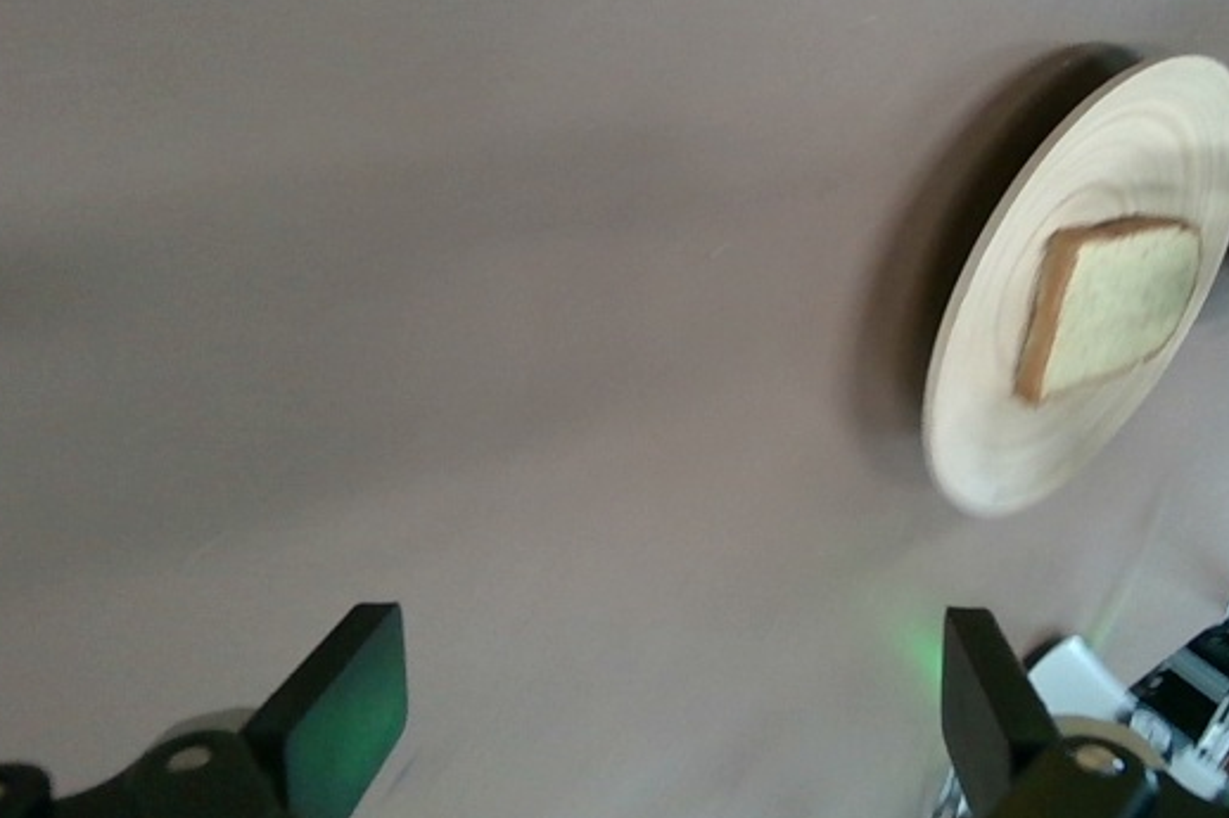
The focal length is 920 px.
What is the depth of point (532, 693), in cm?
45.1
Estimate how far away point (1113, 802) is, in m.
0.10
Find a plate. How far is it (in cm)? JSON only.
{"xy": [1159, 143], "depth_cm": 55.6}
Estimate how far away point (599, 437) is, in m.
0.40
